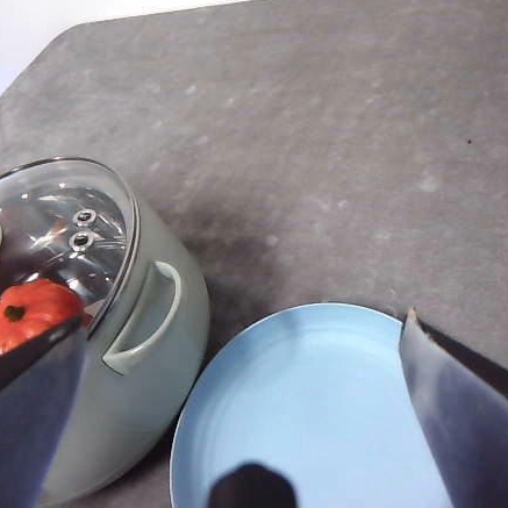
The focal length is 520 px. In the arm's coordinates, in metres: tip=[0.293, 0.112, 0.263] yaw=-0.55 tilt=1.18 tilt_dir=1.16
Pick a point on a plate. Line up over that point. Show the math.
Plate: pixel (303, 416)
Spot straight below the gripper: below the picture
Gap right in the picture: about -0.036 m
Gap up in the picture: about 0.091 m
Picture right, in the arm's axes = (cos(yaw), sin(yaw)) = (cos(-0.55), sin(-0.55)) = (0.853, -0.523)
Picture up, in the arm's axes = (-sin(yaw), cos(yaw)) = (0.523, 0.853)
Move = gap right * picture right + gap up * picture up = -0.036 * (0.853, -0.523) + 0.091 * (0.523, 0.853) = (0.017, 0.096) m
New position = tip + move = (0.293, 0.112) + (0.017, 0.096) = (0.310, 0.208) m
Length of the move = sqrt(0.017^2 + 0.096^2) = 0.097 m
Already lined up (within 0.02 m)? 0.097 >= 0.02, so no
